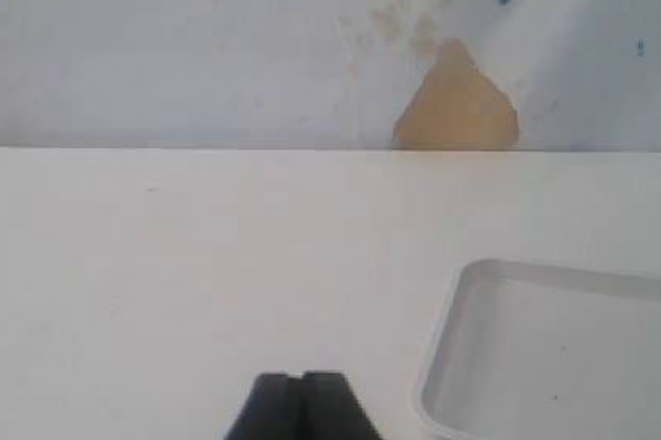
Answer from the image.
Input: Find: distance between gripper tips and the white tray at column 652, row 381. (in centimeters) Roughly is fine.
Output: The white tray at column 652, row 381 lies roughly 36 cm from the fingertips.
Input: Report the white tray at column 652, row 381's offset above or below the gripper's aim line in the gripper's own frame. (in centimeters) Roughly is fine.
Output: The up/down move of the end effector in its own frame that lines it up with the white tray at column 652, row 381 is 16 cm down.
